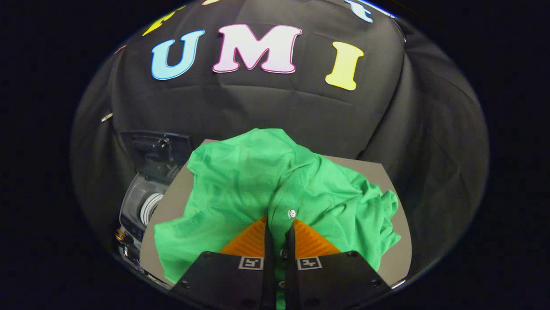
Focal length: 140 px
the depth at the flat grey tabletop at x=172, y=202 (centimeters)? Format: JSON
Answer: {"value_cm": 16}
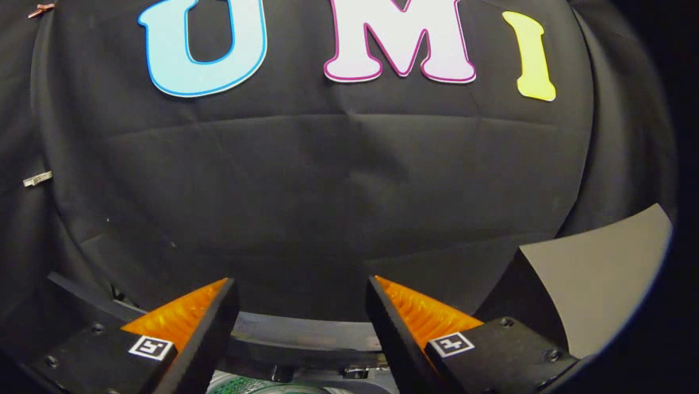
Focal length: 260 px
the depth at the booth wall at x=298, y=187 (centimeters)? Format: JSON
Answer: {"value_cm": 58}
